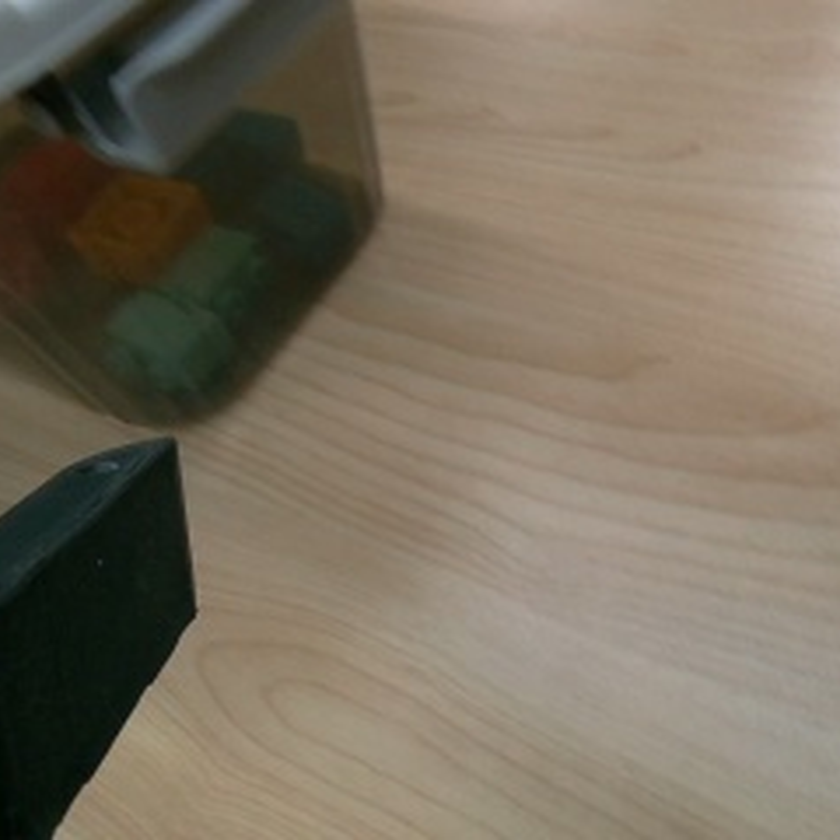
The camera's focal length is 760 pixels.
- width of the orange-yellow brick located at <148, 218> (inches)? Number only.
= 1.2
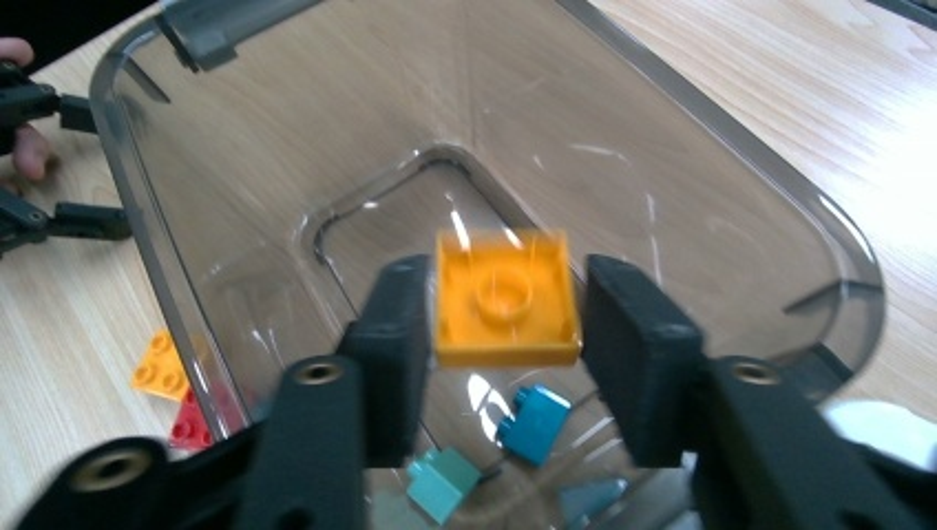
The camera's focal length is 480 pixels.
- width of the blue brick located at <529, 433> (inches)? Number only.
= 0.8
